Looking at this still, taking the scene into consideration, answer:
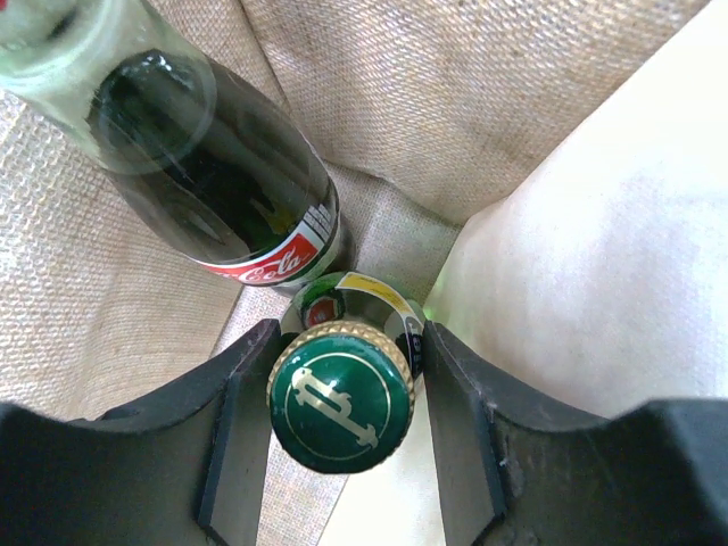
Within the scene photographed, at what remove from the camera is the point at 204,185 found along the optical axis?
103 millimetres

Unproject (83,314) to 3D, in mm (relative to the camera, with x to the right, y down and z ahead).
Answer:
(-88, 12, 143)

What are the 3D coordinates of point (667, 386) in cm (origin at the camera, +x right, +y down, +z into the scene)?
(5.0, 1.7, 7.1)

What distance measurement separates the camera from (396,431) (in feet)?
0.34

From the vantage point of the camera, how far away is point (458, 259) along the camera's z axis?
8.21 inches

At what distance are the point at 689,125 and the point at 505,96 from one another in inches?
2.74

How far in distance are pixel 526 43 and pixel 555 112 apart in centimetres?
2.4

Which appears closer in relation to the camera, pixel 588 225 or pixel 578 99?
pixel 588 225

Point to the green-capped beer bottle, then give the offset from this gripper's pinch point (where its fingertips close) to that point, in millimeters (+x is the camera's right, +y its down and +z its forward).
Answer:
(342, 407), offset (-1, 12, -48)

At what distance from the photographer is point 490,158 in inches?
6.85

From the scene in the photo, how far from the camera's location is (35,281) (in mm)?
120

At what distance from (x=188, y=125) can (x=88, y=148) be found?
0.063 feet

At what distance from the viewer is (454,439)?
0.10 m

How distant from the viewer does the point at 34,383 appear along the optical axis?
0.437 feet

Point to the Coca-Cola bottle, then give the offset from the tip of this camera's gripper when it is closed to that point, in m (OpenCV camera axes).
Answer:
[217,171], offset (-0.030, -0.042, -0.048)

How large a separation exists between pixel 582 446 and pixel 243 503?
0.267 ft

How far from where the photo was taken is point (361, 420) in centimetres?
10.1

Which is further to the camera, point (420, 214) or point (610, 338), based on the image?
point (420, 214)

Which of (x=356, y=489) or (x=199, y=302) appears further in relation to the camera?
(x=356, y=489)
